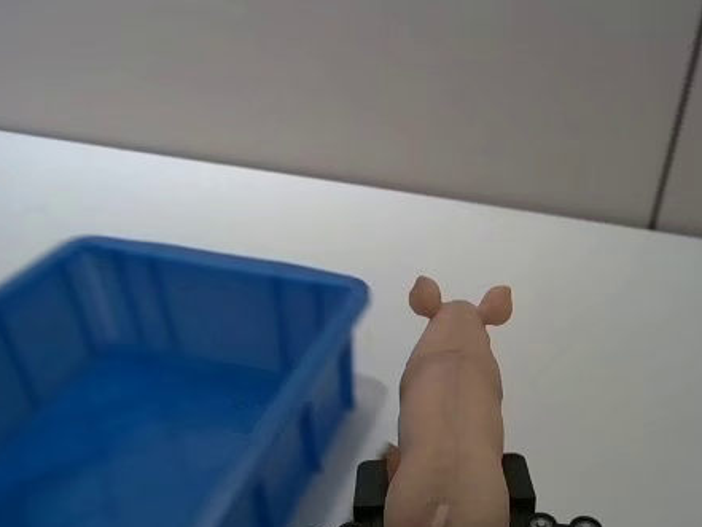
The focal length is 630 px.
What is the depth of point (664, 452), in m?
0.331
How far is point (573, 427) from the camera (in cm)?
34.5
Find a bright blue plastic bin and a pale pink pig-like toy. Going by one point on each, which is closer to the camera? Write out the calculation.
Bright blue plastic bin: pixel (131, 413), depth ~ 33.6 cm
Pale pink pig-like toy: pixel (446, 508), depth ~ 14.9 cm
Depths: 14.9 < 33.6
Closer: pale pink pig-like toy
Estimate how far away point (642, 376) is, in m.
0.379
